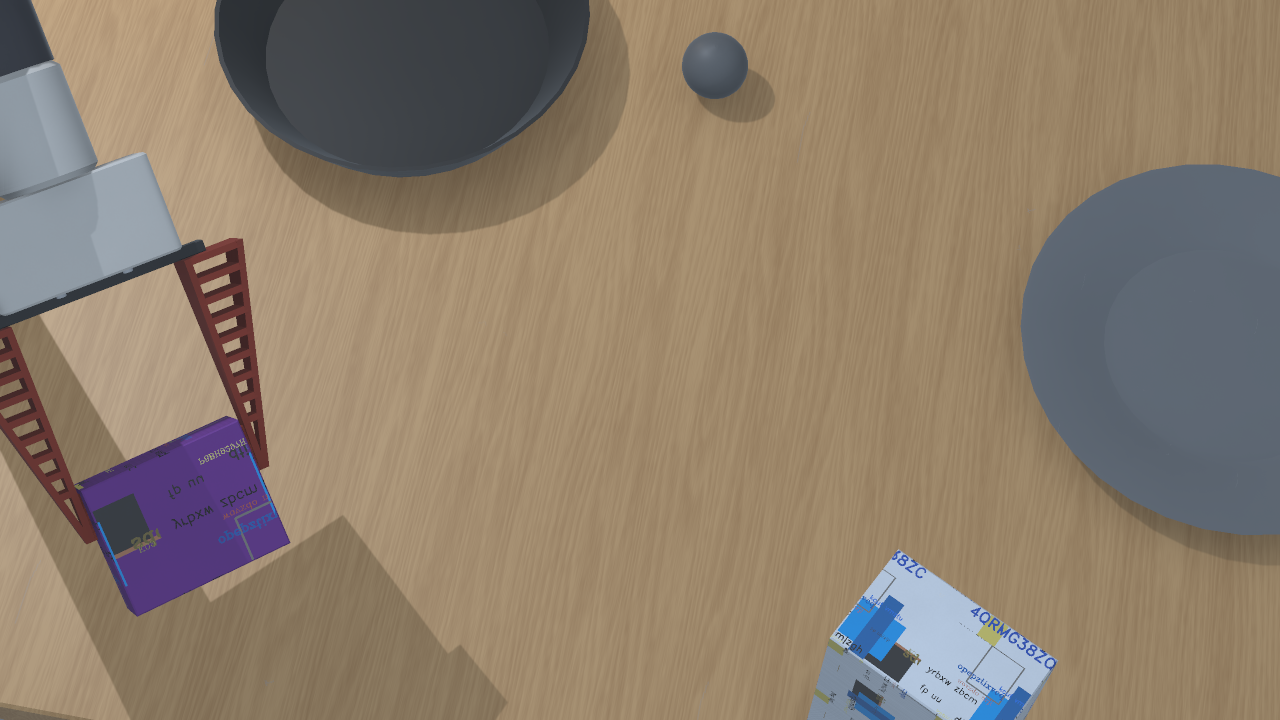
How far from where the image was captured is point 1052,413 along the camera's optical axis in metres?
1.265

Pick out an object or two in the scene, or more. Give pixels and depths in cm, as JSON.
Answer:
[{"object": "box", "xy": [182, 514], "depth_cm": 105.1}]

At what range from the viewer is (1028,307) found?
51.08 inches

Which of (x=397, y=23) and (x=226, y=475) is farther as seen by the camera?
(x=397, y=23)

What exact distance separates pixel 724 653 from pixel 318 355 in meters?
0.309

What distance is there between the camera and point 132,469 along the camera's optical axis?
104.0cm

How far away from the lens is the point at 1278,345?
1.305 metres

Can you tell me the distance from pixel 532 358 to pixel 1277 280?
46.7 cm

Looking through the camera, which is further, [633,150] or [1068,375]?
[633,150]

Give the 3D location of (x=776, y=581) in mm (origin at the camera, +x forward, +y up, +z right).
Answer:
(1234, -129, 79)

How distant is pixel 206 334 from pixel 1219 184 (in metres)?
0.653

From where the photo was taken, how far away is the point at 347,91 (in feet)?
4.530

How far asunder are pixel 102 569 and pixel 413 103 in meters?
0.362

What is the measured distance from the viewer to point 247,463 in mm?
1063

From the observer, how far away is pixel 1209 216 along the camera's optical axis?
4.393 feet

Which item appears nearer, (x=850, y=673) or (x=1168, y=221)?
(x=850, y=673)

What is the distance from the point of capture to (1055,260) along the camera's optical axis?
131.5 centimetres

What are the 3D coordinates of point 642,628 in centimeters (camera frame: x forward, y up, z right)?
(122.0, -15.4, 0.1)
